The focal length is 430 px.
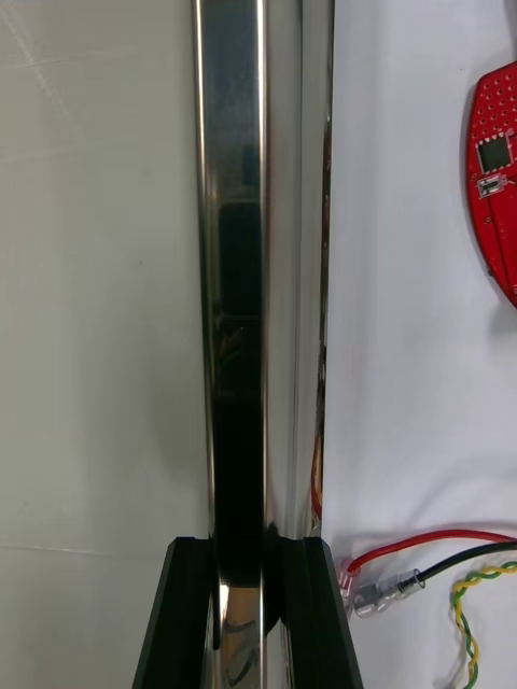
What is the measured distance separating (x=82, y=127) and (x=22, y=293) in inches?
1.56

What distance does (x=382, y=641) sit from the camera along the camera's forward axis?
122 mm

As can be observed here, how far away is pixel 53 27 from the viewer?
87 mm

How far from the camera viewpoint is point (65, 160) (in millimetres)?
92

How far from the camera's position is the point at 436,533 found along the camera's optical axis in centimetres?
11.0

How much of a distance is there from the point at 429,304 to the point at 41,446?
0.099 metres

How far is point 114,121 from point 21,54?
0.078 ft

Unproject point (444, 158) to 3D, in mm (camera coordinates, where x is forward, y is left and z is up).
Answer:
(89, -41, 39)

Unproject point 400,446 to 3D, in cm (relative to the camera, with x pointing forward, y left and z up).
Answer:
(10.5, -3.7, -2.5)

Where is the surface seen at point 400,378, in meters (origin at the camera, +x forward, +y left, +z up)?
(0.101, -0.036, -0.008)

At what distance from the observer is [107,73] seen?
0.087 meters

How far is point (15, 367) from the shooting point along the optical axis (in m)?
0.101

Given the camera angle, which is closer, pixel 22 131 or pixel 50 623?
pixel 22 131

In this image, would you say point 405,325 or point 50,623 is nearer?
point 405,325

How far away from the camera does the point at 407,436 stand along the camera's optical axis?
10.5 cm

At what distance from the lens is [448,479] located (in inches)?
4.18

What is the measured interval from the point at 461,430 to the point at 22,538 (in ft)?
0.383

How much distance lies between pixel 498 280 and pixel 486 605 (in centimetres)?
8.8

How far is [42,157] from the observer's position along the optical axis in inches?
3.62

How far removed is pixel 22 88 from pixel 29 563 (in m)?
0.117

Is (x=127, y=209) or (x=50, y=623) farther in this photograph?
(x=50, y=623)
